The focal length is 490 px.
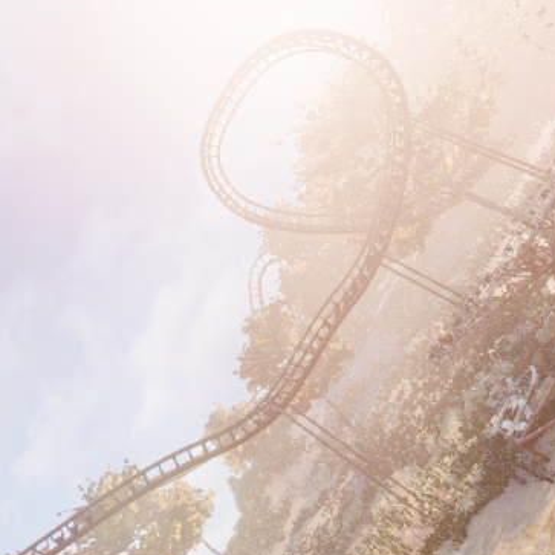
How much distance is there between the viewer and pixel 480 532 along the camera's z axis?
1715cm

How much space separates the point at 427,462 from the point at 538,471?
1967 cm

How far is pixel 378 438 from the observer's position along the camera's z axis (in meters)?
44.4

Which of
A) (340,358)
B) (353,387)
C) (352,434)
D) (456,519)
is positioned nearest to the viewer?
(456,519)

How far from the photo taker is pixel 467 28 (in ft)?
196

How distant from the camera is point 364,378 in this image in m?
61.2

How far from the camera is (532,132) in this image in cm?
6658

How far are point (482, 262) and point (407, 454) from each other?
74.5 ft

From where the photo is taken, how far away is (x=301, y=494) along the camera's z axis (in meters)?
56.2

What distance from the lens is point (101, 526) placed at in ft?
151

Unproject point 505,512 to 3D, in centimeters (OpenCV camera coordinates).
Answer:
(690, 734, 1637)

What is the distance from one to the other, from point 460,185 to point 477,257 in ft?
43.4

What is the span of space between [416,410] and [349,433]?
15.8 m

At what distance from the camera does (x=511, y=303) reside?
31919 mm

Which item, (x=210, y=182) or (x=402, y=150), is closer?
(x=402, y=150)

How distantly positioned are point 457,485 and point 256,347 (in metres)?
27.4

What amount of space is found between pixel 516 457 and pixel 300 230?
21.8 m

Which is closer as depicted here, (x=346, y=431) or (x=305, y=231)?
(x=305, y=231)

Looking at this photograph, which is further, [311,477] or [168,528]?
[311,477]

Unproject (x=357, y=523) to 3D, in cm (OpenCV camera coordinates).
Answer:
(517, 1692, 3461)

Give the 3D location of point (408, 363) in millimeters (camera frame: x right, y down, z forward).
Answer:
(12570, 8543, 50896)

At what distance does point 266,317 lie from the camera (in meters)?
47.8

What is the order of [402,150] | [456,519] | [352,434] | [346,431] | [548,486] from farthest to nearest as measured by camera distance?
[346,431] → [352,434] → [402,150] → [456,519] → [548,486]
